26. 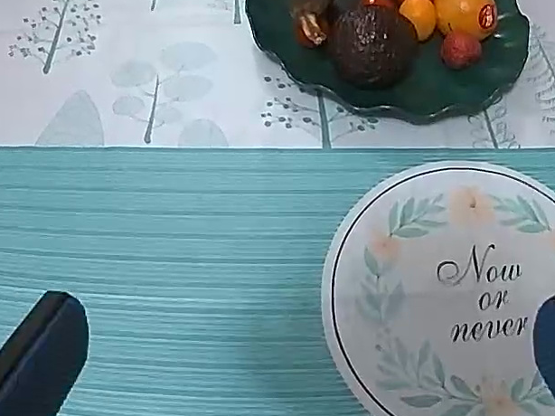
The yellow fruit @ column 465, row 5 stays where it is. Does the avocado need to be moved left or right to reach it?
right
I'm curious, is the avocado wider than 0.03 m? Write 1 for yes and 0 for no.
1
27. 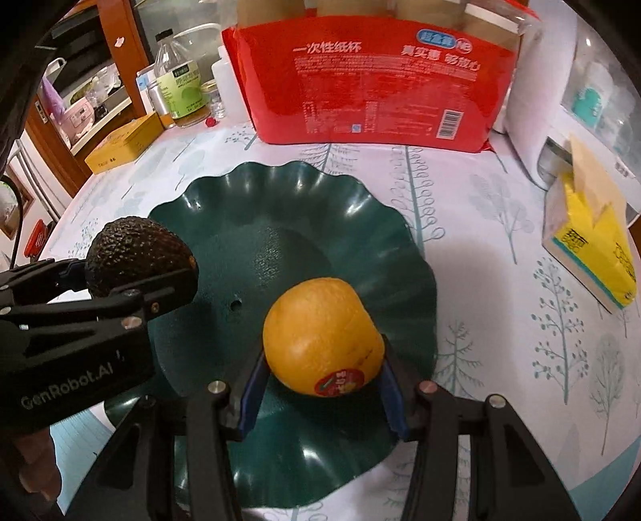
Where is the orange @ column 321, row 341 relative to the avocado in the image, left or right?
right
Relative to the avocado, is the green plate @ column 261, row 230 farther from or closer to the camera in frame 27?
farther
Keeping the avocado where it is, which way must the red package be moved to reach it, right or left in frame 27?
left
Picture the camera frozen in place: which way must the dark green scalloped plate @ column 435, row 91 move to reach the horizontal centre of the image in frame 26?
left
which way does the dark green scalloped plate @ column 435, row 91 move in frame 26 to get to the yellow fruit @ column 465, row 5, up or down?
up
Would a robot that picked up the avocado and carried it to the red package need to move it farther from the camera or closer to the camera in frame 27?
farther
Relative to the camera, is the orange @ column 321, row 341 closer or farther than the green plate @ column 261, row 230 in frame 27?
closer
